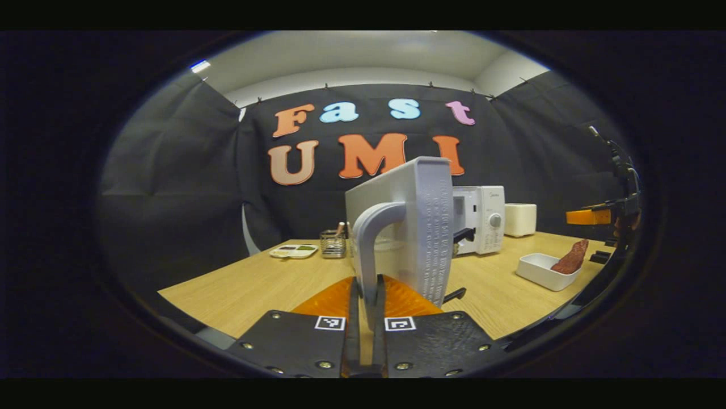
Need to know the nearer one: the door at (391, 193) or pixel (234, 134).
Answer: door at (391, 193)
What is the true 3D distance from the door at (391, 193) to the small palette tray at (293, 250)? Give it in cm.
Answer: 59.2
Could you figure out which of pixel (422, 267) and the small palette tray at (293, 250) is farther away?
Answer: small palette tray at (293, 250)
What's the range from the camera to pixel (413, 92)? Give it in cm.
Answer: 107.8
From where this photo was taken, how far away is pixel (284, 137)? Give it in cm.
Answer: 103.3
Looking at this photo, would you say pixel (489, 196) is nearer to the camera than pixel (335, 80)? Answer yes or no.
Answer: Yes
